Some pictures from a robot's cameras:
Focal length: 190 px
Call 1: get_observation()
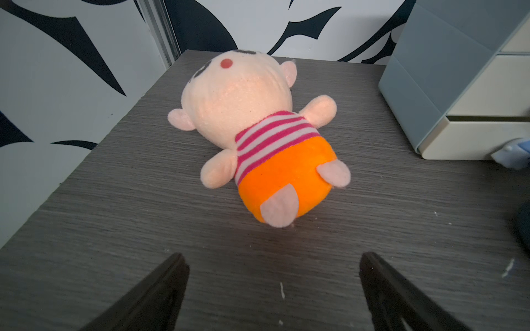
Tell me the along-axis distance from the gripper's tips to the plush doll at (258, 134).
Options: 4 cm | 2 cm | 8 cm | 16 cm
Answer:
8 cm
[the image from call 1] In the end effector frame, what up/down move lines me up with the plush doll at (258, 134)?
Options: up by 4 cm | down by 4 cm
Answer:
up by 4 cm
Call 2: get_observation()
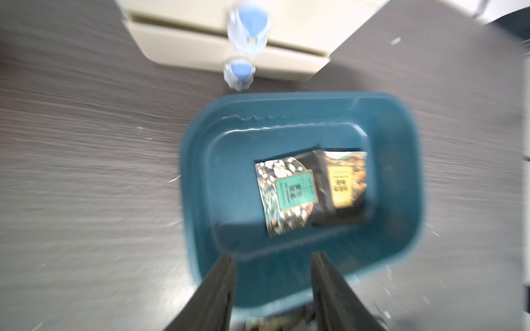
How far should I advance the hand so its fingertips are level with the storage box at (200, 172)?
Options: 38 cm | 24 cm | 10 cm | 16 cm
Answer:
10 cm
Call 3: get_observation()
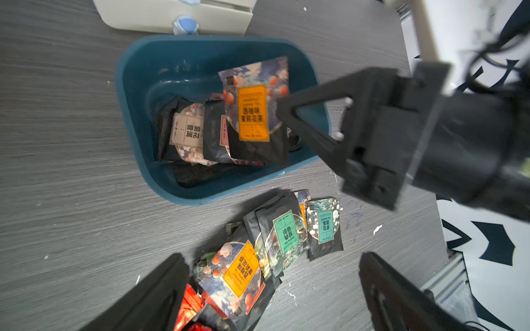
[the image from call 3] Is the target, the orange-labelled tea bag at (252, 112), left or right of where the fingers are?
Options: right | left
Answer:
left
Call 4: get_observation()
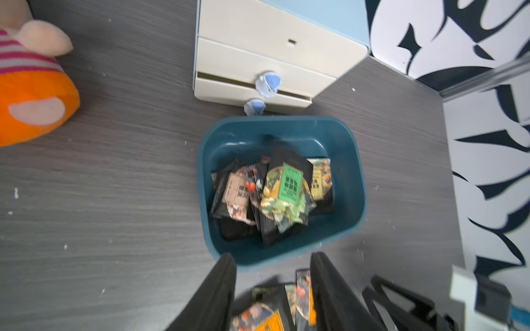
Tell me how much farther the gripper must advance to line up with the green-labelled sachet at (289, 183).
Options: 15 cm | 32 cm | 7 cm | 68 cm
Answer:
15 cm
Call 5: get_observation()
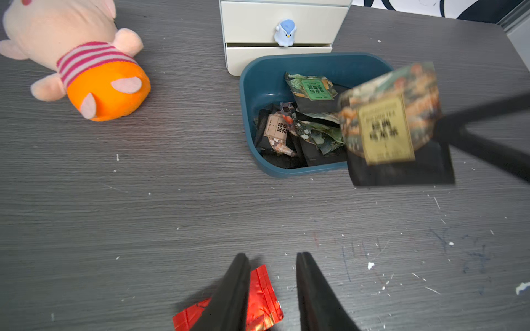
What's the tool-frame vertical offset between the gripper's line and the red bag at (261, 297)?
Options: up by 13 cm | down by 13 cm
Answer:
down by 13 cm
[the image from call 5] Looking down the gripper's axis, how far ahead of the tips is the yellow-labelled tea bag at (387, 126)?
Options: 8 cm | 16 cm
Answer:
8 cm
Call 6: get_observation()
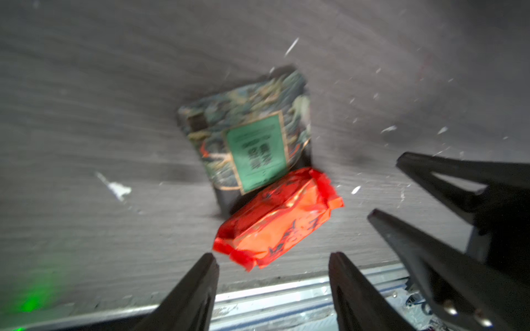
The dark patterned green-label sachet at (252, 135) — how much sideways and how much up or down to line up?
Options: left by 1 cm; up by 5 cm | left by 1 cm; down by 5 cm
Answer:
left by 1 cm; up by 5 cm
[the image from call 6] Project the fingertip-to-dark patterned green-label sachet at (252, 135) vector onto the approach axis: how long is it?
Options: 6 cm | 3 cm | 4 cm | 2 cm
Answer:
4 cm
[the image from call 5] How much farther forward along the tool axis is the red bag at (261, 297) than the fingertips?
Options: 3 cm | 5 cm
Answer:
5 cm
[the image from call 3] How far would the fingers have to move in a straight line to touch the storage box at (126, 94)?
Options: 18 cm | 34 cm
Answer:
18 cm
